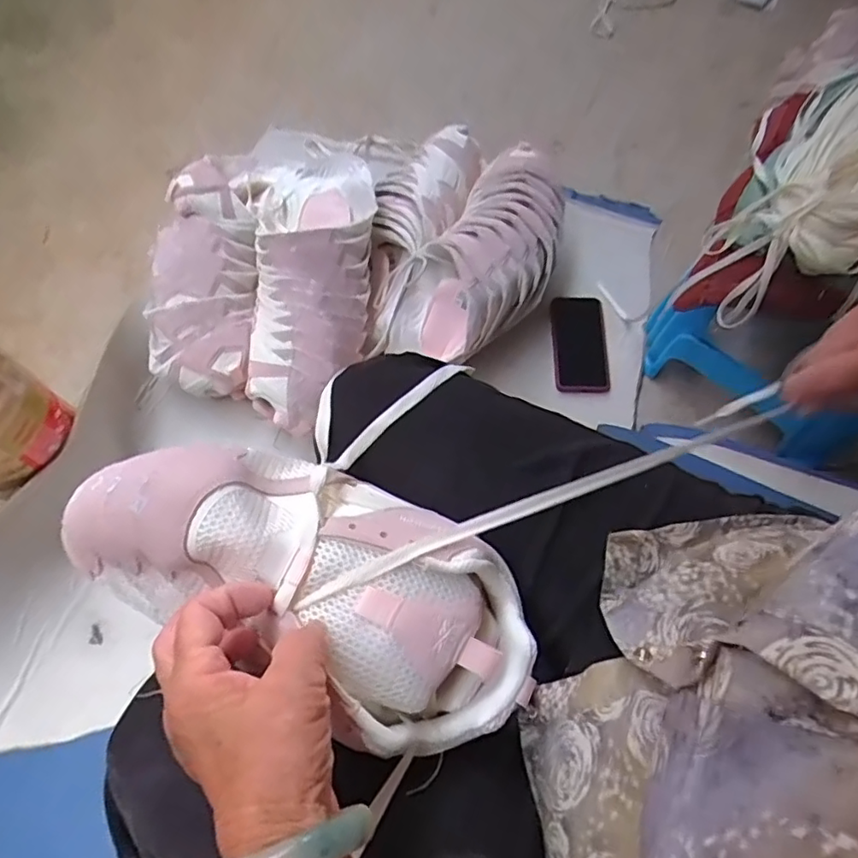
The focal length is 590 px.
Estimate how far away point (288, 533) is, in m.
0.288
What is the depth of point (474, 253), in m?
0.812
